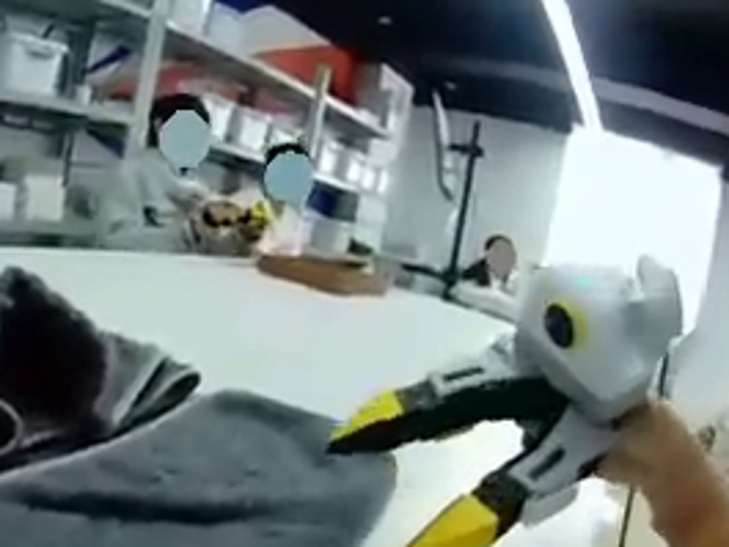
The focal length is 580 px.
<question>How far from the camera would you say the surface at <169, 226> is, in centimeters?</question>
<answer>174.9 cm</answer>
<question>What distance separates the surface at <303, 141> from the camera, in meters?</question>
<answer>3.973 m</answer>
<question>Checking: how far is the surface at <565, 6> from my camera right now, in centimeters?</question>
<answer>328.2 cm</answer>
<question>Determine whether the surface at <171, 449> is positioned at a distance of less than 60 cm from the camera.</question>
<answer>yes</answer>
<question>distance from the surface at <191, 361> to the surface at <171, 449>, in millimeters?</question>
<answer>266 mm</answer>
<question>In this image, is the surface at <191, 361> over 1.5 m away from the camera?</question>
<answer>no</answer>
